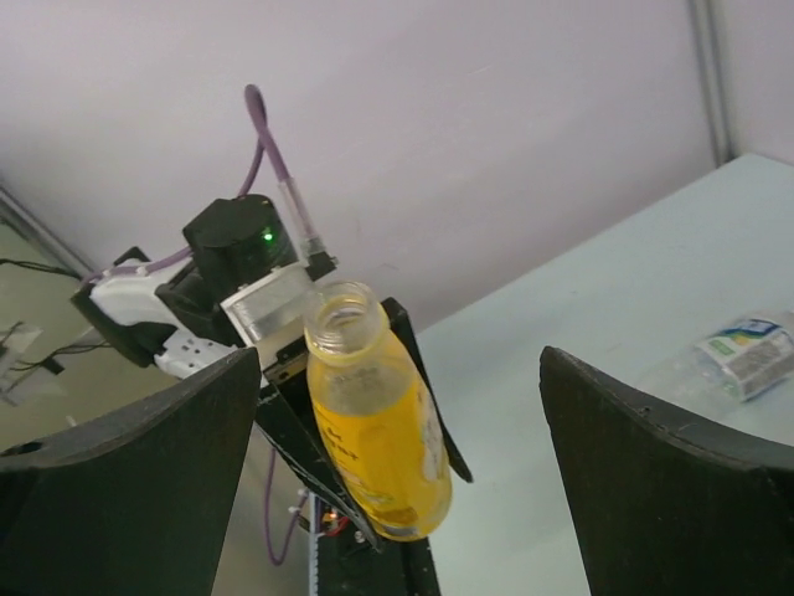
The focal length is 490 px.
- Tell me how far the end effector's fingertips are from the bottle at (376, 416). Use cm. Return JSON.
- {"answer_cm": 6.1}
